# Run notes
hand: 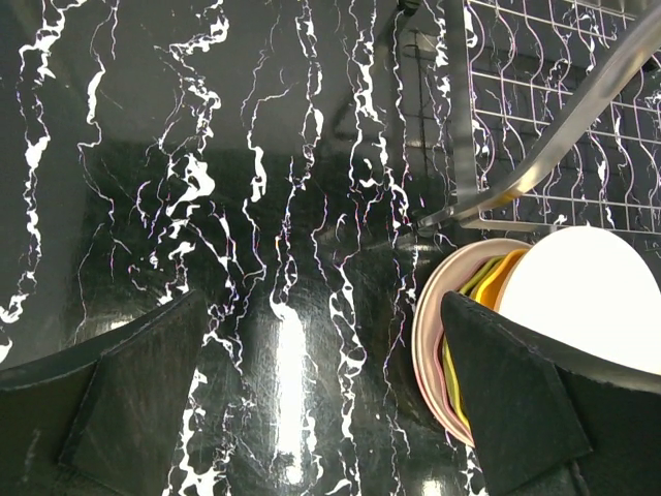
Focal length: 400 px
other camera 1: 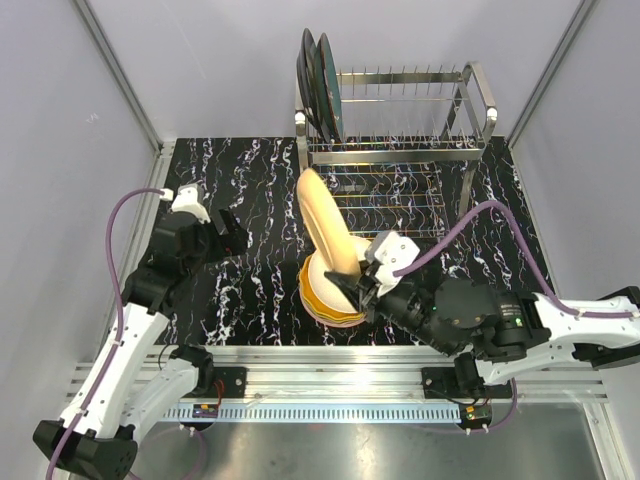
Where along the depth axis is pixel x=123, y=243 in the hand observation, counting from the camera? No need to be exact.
Approximately 33 cm.
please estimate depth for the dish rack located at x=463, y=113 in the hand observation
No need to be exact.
It's roughly 36 cm from the lens.
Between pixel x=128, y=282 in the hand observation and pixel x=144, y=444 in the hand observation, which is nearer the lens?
Pretty sure it's pixel x=144, y=444 in the hand observation.
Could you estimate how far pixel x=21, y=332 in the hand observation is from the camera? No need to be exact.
30 cm, roughly.
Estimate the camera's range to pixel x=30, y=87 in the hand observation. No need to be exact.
32 cm.
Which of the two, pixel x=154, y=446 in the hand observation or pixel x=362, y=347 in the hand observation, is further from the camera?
That would be pixel x=362, y=347 in the hand observation.
